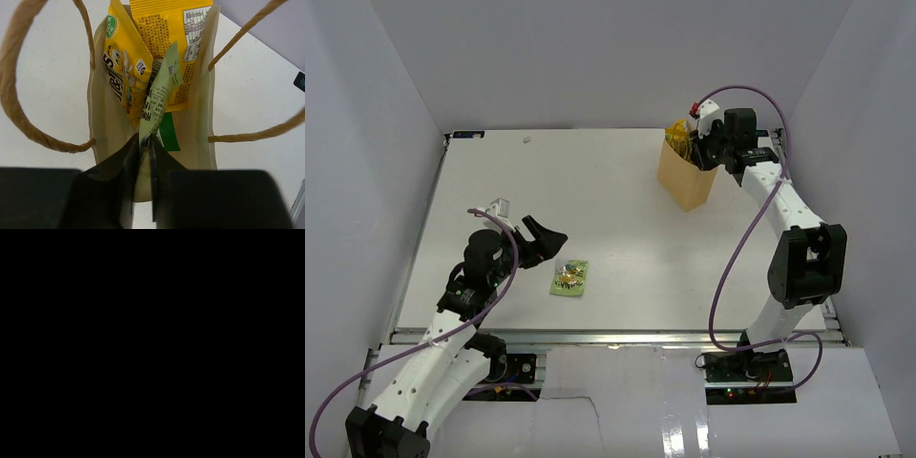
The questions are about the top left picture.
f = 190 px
Input: How far is the pinched green pack at (x=159, y=93) displaced sideways from the gripper fingers (millimetres)? A rough figure will do.
Output: right by 11 mm
Input: Estimate how far from the lens the pinched green pack at (x=159, y=93) is. (in millimetres) A rough figure will do.
Output: 125 mm
